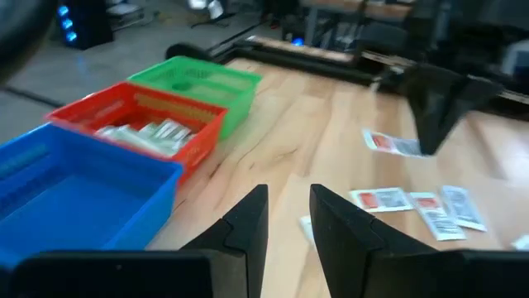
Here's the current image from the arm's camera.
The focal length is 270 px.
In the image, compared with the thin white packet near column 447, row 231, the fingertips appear higher.
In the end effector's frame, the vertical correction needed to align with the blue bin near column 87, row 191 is 7.0 centimetres down.
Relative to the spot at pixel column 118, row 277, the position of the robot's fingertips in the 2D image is higher.
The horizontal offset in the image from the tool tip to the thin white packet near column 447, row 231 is 17.0 centimetres to the right.
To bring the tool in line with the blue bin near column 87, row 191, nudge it left.
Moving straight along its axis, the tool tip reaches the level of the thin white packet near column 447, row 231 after 12.6 centimetres.
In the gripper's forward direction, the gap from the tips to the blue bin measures 13.4 centimetres.
